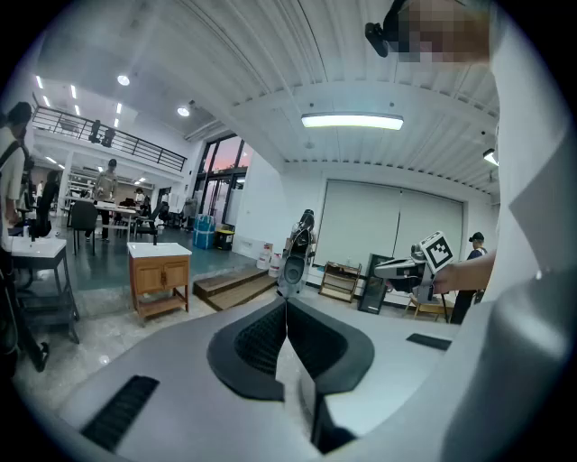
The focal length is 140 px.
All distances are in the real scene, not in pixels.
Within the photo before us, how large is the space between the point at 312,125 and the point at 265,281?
8.836ft

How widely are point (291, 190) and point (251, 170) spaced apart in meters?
1.575

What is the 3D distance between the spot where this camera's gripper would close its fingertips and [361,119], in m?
1.873

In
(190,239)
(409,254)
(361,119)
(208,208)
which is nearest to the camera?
(361,119)

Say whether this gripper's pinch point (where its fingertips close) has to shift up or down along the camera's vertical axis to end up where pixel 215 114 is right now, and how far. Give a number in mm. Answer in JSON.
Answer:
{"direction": "up", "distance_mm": 1727}

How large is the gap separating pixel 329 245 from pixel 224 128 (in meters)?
6.270

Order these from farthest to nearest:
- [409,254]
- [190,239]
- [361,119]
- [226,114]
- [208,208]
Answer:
[208,208] > [190,239] > [409,254] > [226,114] > [361,119]

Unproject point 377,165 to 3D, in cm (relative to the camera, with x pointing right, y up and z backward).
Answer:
(204.9, 148.5, -254.3)

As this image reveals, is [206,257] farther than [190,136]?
No

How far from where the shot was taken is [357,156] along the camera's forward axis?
2.442 m

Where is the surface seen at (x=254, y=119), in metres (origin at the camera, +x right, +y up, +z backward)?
(-0.504, 1.799, -1.788)

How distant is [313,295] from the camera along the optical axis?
2546 mm

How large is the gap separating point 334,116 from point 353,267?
2.769 meters

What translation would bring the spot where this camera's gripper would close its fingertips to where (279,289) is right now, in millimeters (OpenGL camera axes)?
(-122, -1007, -2267)

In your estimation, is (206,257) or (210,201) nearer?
(206,257)

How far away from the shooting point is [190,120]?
173.04 inches

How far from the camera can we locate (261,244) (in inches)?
131.83

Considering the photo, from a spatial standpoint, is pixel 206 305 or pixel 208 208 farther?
pixel 208 208

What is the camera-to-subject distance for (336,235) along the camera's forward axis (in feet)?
9.828

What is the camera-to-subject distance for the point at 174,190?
5825mm

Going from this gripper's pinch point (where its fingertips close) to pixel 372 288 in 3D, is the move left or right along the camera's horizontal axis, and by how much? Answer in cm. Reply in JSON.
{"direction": "right", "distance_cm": 148.1}

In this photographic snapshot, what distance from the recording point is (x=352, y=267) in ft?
8.859

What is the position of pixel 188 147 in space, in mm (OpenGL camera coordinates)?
(-5252, 4545, -5714)

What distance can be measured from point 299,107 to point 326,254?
9.286 ft

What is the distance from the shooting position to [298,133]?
2.115 metres

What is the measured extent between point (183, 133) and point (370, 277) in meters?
9.452

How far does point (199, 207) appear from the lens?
16.988 feet
